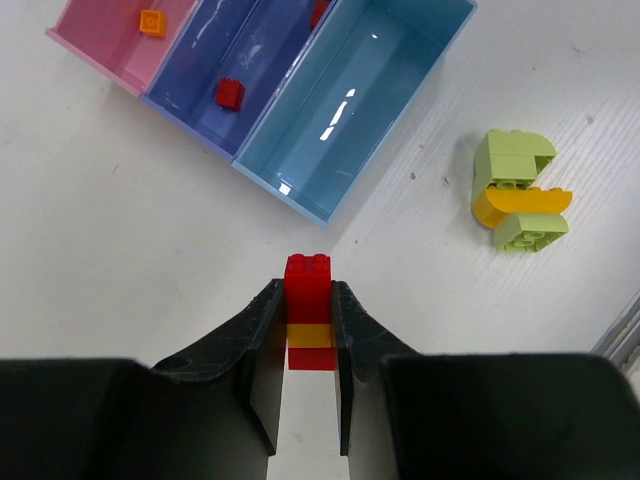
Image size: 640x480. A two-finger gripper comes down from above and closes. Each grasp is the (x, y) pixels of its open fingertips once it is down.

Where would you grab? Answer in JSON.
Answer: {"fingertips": [[469, 182], [582, 197]]}

